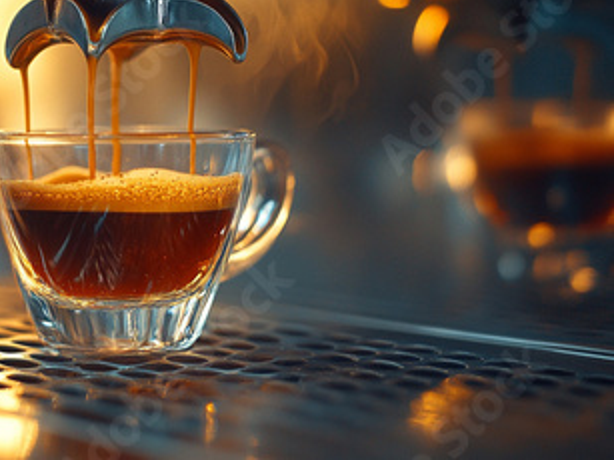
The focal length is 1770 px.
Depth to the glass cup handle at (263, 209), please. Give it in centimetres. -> ~40.5 centimetres
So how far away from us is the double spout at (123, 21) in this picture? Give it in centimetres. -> ~34.7 centimetres
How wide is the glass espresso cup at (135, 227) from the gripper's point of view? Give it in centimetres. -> ~5.9 centimetres
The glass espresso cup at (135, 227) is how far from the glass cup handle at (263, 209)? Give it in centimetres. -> ~4.6 centimetres
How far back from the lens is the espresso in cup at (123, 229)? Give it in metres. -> ~0.370 metres
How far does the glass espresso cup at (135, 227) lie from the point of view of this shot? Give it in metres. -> ~0.370 metres
